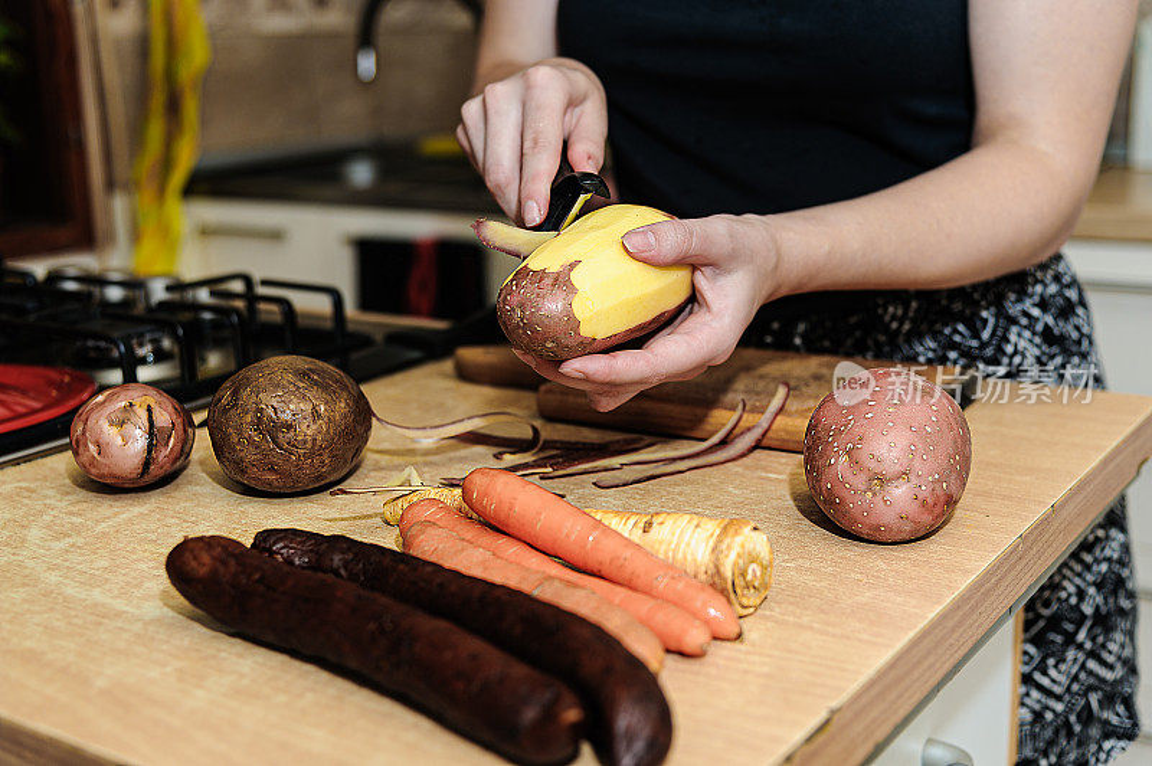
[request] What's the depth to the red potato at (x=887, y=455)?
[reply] 86.6 cm.
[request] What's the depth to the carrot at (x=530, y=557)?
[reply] 84.5 cm.
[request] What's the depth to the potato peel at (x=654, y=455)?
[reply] 101.4 cm.
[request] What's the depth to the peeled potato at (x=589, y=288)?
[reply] 89.9 cm.
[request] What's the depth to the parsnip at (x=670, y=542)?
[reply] 82.9 cm.
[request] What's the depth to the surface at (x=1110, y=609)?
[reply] 113.4 cm.
